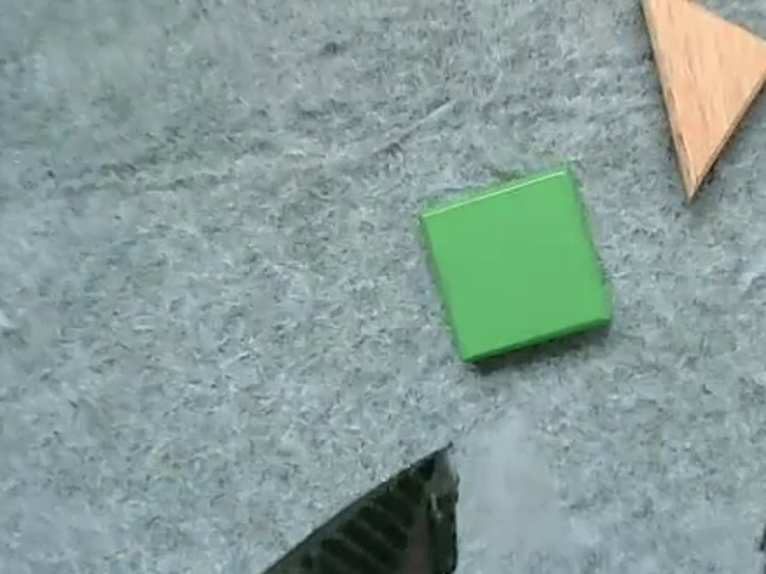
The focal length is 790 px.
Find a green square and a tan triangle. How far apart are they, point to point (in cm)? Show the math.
Green square: at (513, 259), depth: about 17.3 cm
Tan triangle: at (712, 63), depth: about 16.3 cm
Offset in the image plane: about 5.7 cm
Depth offset = 17.3 - 16.3 = 1.0 cm
Distance = sqrt(offset in the image plane^2 + depth offset^2) = sqrt(5.7^2 + 1.0^2) = 5.8 cm
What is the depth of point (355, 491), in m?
0.194
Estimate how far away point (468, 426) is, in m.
0.188
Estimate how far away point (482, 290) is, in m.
0.175
